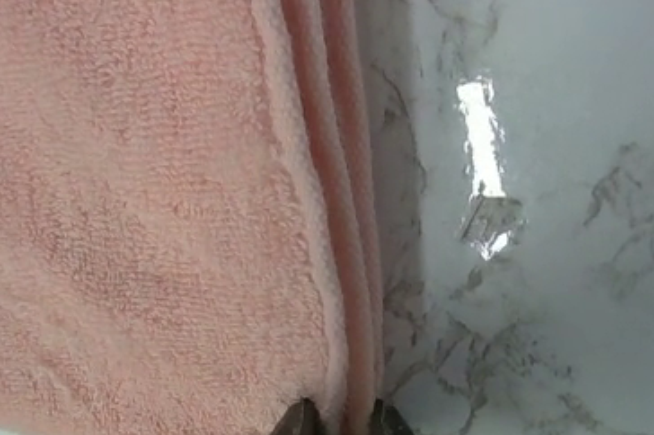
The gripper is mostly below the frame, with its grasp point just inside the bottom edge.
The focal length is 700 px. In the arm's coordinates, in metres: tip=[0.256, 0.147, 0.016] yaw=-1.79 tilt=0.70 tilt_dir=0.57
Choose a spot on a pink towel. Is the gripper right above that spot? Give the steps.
Pink towel: at (78, 223)
Spot straight below the gripper: (343, 423)
Error right in the image ≈ -0.073 m
Error up in the image ≈ 0.034 m
Image right, in the arm's axes = (cos(yaw), sin(yaw)) = (cos(-1.79), sin(-1.79)) = (-0.217, -0.976)
Image up, in the arm's axes = (-sin(yaw), cos(yaw)) = (0.976, -0.217)
Move = error right · image right + error up · image up = -0.073 · (-0.217, -0.976) + 0.034 · (0.976, -0.217) = (0.049, 0.064) m
Goal = tip + move = (0.256, 0.147) + (0.049, 0.064) = (0.305, 0.211) m
Distance to move = √(0.049² + 0.064²) = 0.081 m
Lined up (within 0.02 m)? 0.081 ≥ 0.02, so no
